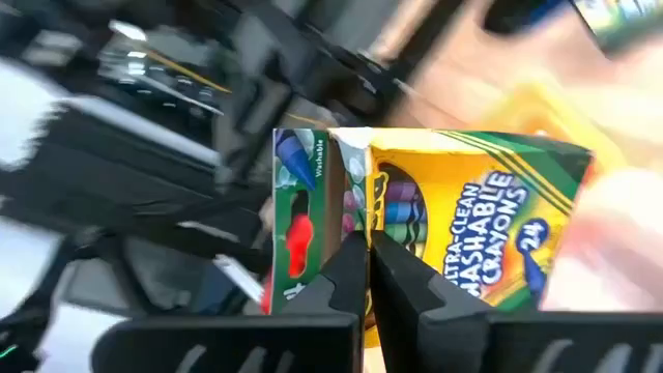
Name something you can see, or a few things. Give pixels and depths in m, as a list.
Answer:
- crayon box [435,222]: 0.121 m

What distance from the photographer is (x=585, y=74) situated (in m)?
0.313

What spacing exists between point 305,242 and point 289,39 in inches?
17.28

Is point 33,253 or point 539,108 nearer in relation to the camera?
point 539,108

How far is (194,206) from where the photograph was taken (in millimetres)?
538

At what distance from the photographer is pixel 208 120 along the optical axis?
11.231 feet

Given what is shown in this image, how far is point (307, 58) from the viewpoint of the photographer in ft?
1.582

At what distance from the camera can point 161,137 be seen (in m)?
3.048

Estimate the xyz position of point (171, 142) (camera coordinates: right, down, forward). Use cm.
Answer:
(-153.8, -40.5, 307.9)

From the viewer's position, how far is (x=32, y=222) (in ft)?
7.907

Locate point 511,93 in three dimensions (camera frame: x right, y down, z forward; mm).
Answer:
(193, -103, 371)

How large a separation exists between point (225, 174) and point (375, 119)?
0.519m

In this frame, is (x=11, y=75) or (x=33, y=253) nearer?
(x=33, y=253)

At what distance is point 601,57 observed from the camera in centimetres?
30.8

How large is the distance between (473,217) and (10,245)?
10.528ft

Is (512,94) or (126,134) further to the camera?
(126,134)

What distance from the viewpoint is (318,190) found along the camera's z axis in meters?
0.131

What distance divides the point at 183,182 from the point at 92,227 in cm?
256.1
